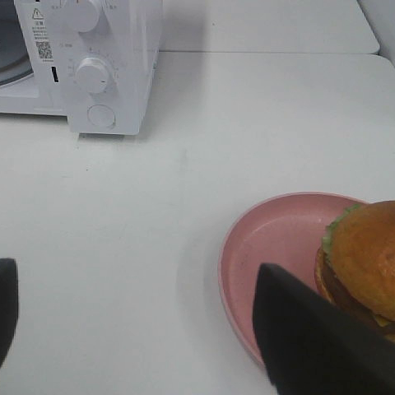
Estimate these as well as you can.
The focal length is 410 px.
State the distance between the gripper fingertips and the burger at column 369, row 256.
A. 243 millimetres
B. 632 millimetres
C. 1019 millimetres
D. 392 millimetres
A
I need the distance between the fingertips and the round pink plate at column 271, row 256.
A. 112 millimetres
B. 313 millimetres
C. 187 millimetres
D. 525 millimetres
B
